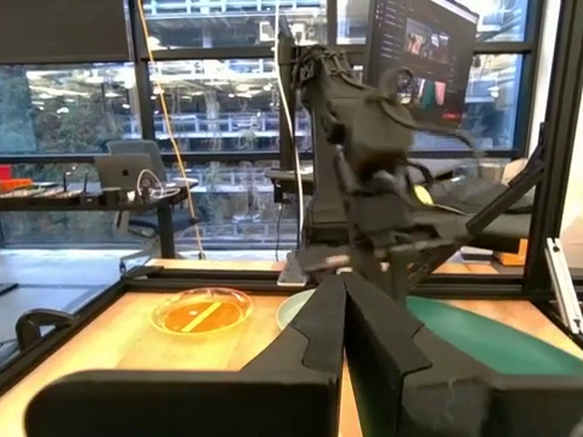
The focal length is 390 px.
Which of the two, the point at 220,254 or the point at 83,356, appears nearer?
the point at 83,356

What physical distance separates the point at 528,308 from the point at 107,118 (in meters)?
3.59

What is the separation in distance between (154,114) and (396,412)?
3698mm

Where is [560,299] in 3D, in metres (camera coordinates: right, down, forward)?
(0.418, 0.125, 0.591)

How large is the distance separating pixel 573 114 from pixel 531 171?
9.9 centimetres

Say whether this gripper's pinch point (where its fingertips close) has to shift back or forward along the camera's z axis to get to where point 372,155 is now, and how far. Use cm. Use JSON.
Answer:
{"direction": "forward", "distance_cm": 27.4}

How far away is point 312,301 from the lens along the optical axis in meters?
0.09

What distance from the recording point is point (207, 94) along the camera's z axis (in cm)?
339.1

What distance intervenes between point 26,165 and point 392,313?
165.91 inches

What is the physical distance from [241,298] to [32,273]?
308.8cm

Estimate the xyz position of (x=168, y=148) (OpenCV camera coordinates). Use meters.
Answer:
(-1.075, -0.611, 3.473)

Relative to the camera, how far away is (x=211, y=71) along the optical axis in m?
3.35

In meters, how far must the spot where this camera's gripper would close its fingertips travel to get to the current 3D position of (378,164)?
0.30

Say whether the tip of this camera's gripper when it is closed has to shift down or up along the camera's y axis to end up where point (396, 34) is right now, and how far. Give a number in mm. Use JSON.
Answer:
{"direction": "up", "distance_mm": 480}

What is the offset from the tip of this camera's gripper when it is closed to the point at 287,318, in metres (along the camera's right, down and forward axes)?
(-0.020, 0.132, 0.488)

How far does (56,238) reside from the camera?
354.9 cm

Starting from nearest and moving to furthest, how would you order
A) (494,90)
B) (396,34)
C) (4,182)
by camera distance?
(396,34) → (4,182) → (494,90)

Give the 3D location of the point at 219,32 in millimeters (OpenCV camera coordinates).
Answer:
(-601, -1555, 3299)

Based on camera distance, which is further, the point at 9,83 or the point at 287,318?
the point at 9,83

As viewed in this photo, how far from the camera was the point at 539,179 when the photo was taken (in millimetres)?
604

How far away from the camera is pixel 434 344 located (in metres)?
0.07

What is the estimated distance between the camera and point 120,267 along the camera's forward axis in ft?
10.24

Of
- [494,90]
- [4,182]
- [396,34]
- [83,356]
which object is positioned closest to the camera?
[83,356]

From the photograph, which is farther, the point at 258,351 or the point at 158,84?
the point at 158,84

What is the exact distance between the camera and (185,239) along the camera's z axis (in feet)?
10.63

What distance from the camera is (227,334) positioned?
1.887 feet

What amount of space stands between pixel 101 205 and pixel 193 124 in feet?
5.52
